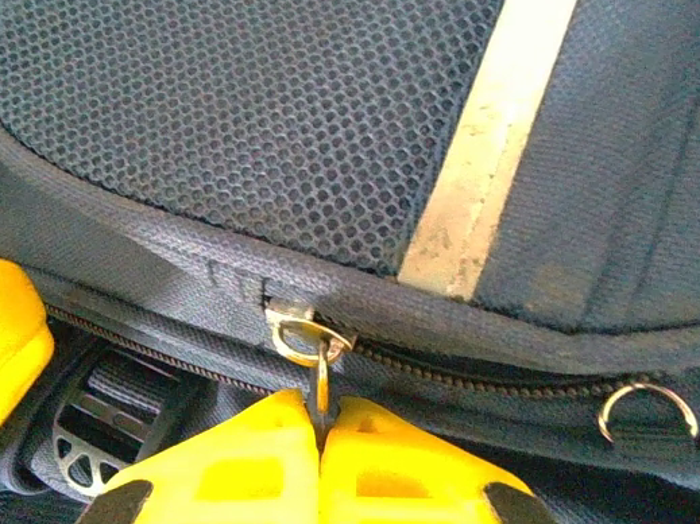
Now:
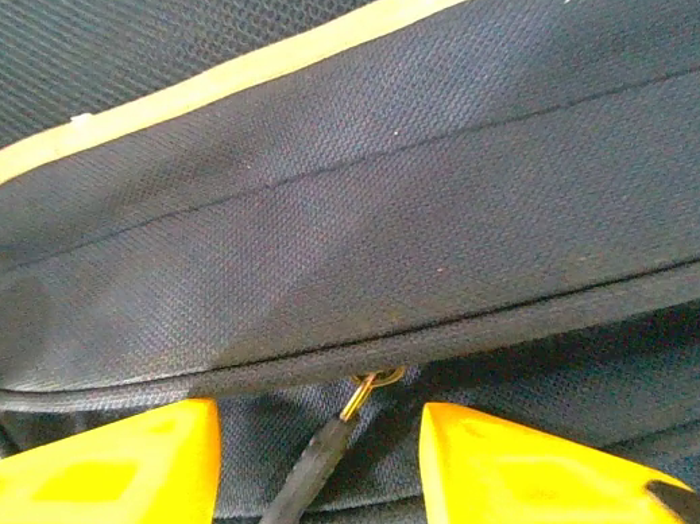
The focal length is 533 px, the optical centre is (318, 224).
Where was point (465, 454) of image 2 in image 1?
on the gripper
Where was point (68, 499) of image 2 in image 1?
on the gripper
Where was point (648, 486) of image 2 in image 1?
on the gripper
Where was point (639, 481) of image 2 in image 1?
on the gripper
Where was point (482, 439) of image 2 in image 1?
on the gripper
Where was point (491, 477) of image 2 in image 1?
on the gripper
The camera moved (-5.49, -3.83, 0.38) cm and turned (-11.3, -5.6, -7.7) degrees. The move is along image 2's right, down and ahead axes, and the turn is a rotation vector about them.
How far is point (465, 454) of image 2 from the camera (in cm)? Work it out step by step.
In image 1: it moves with the camera, so can't triangulate
Estimated depth ≈ 7.1 cm
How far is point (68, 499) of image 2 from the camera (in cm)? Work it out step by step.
In image 1: it moves with the camera, so can't triangulate
Estimated depth ≈ 6.2 cm
